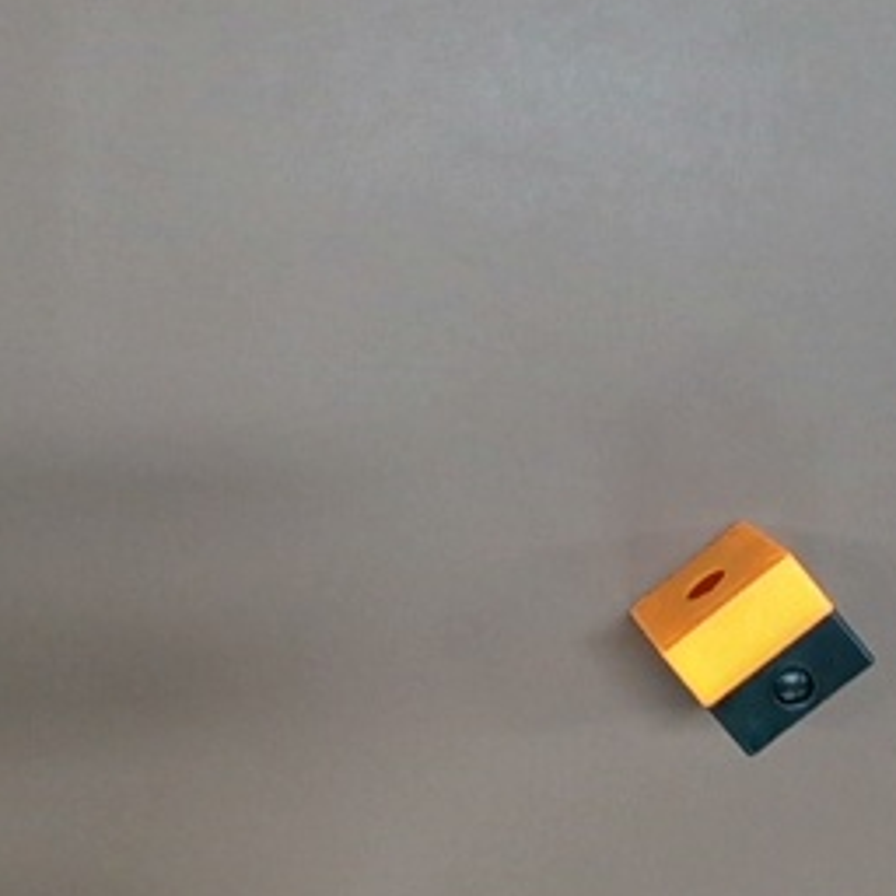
The breadth of the orange block is about 7.0cm.
The orange block lies at roughly 59.1cm from the camera.
